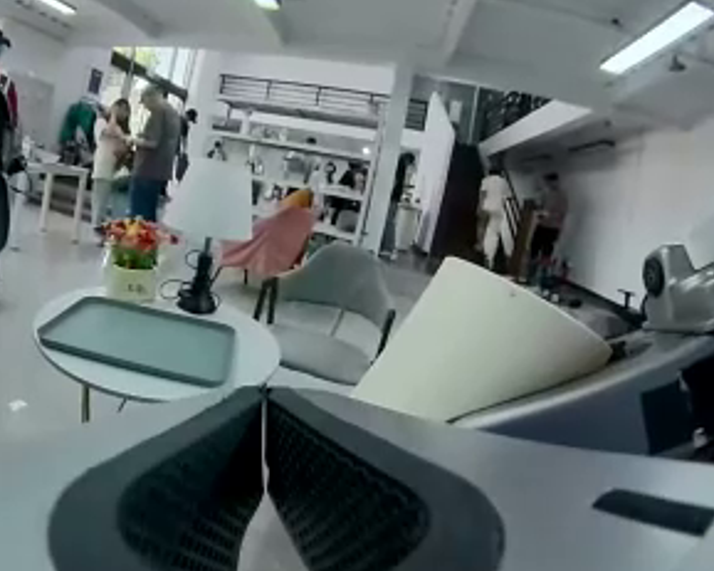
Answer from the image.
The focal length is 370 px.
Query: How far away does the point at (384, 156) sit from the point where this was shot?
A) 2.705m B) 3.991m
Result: B)
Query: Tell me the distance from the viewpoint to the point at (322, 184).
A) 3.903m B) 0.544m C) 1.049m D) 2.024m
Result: A)
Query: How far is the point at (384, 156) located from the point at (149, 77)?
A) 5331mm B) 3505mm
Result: B)
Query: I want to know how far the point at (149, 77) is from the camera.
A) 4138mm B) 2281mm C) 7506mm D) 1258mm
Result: A)
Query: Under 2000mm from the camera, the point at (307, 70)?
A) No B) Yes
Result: A)
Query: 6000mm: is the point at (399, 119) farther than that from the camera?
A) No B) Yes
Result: A)
